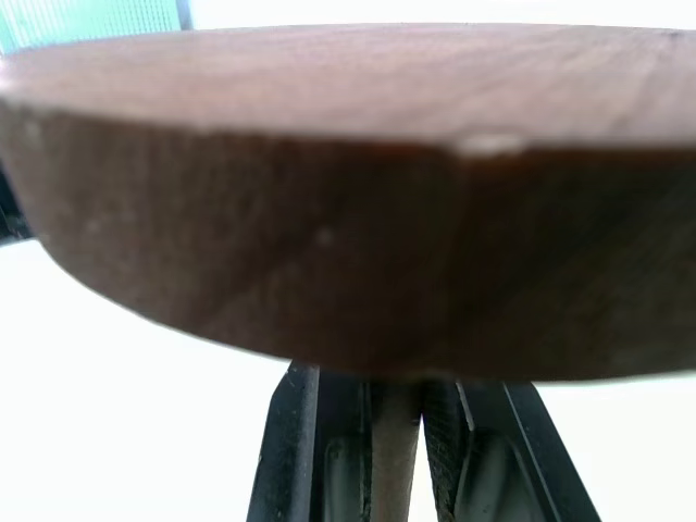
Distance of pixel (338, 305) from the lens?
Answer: ~1.9 in.
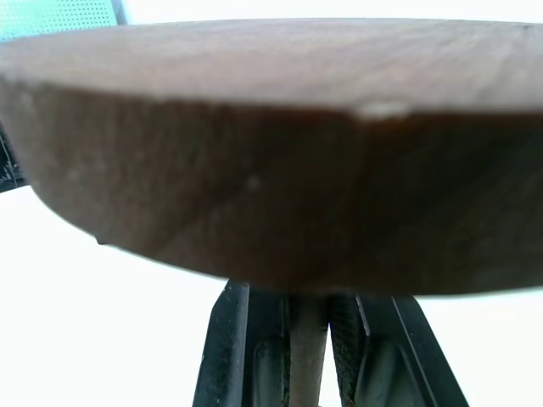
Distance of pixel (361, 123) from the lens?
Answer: ~1.8 in.
